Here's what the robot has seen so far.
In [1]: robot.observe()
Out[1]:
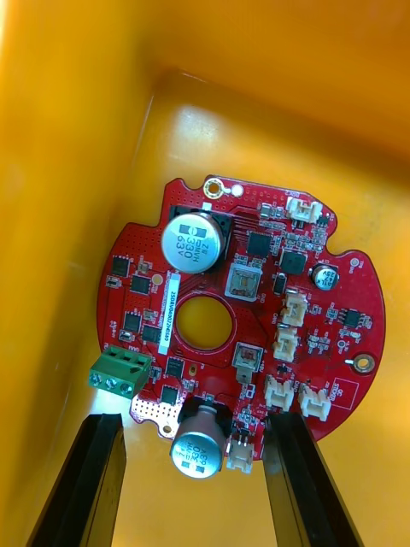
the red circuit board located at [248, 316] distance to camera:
11 cm
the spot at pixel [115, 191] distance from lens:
10 cm
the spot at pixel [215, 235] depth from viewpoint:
9 cm
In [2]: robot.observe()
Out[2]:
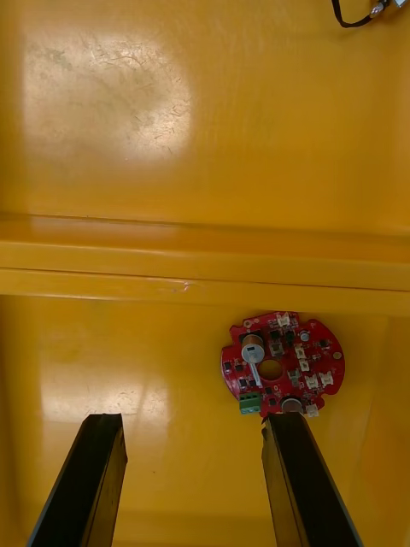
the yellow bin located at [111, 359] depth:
26 cm
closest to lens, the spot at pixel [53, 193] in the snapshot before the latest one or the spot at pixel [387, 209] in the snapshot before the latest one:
The spot at pixel [53, 193] in the snapshot before the latest one
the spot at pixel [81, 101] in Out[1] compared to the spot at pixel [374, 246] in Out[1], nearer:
The spot at pixel [81, 101] in Out[1]
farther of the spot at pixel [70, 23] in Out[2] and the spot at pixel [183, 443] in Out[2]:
The spot at pixel [183, 443] in Out[2]
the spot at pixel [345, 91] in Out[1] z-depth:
8 cm
